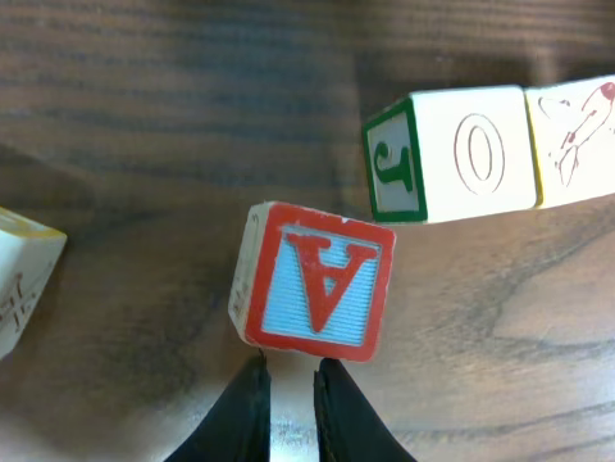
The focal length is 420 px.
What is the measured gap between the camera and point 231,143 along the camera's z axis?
0.366ft

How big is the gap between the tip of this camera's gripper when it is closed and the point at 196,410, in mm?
32

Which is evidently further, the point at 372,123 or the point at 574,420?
the point at 574,420

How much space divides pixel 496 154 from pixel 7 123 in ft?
0.385

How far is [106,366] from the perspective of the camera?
0.338 ft

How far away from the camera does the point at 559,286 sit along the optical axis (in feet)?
0.463

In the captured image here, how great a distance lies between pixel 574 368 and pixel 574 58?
0.105m

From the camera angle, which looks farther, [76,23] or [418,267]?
[418,267]

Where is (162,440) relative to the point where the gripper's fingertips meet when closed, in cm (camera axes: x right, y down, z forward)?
(-3.4, 2.1, 1.2)

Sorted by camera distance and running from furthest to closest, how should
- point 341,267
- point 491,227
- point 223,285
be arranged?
point 491,227 → point 223,285 → point 341,267

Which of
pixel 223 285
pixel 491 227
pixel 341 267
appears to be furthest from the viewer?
pixel 491 227

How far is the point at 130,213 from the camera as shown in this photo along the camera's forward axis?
0.105 metres

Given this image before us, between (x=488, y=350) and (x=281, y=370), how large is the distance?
0.067m

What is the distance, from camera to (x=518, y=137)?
101 millimetres

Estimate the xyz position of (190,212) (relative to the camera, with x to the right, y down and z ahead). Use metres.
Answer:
(-0.031, -0.005, 0.109)

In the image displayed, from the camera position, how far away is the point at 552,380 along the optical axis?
140 mm

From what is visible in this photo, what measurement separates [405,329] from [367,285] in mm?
44

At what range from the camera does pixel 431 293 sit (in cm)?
12.8

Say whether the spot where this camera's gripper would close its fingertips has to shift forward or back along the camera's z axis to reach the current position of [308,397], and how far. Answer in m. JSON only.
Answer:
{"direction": "forward", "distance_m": 0.022}

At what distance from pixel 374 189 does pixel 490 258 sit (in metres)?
0.047

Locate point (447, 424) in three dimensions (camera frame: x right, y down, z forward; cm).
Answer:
(4.3, 6.0, 13.0)

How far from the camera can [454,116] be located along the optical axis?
0.096 meters

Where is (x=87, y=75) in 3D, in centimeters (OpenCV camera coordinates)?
(-5.5, -3.9, 10.2)

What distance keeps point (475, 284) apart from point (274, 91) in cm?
8.5

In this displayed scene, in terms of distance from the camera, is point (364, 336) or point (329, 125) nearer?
point (364, 336)

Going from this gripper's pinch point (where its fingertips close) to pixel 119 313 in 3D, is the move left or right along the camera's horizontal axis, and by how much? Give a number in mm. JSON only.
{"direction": "left", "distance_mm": 43}

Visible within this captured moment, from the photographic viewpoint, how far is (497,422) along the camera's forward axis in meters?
0.135
